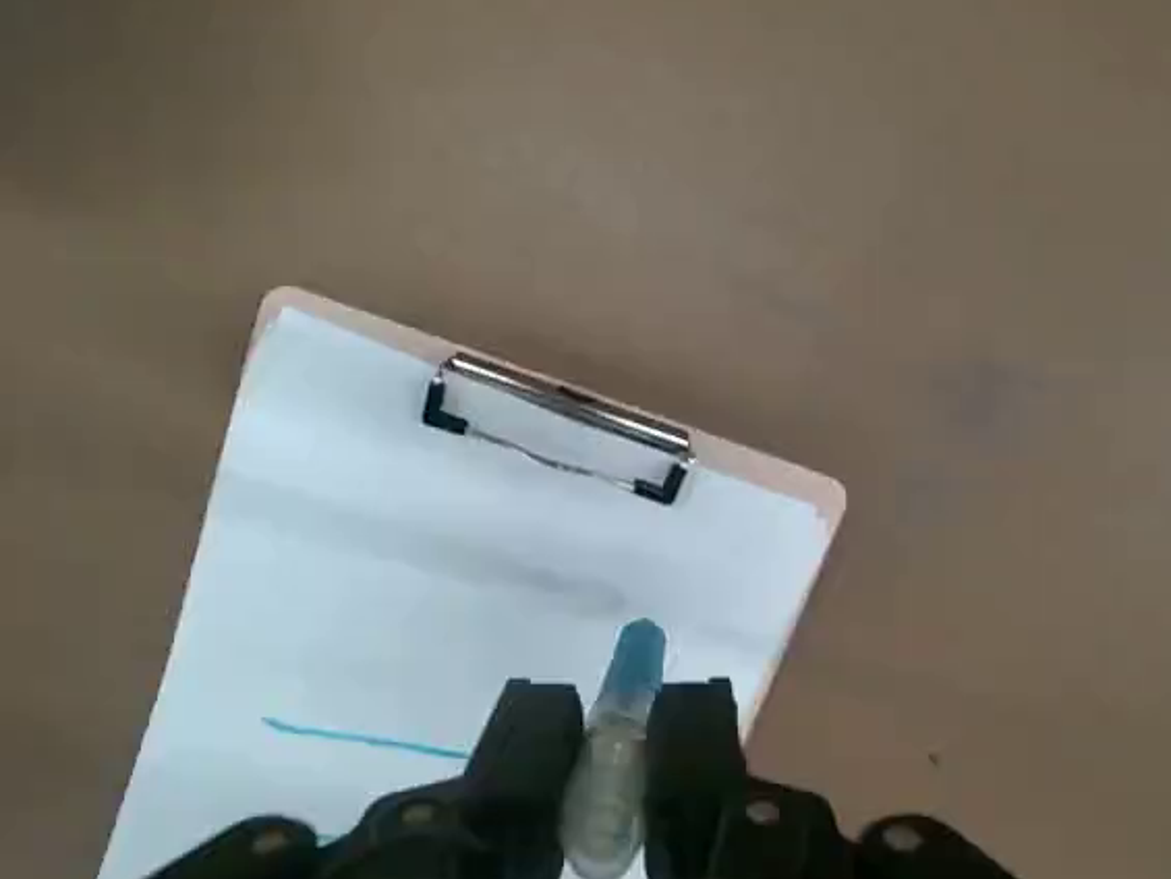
1. Please tell me how long the metal clip is.
Around 9.8 centimetres long.
2. 4 centimetres wide hole, the metal clip pass or not
Yep.
3. how far away is the thin blue stroke from the camera in this shot
Somewhere near 30.9 centimetres.
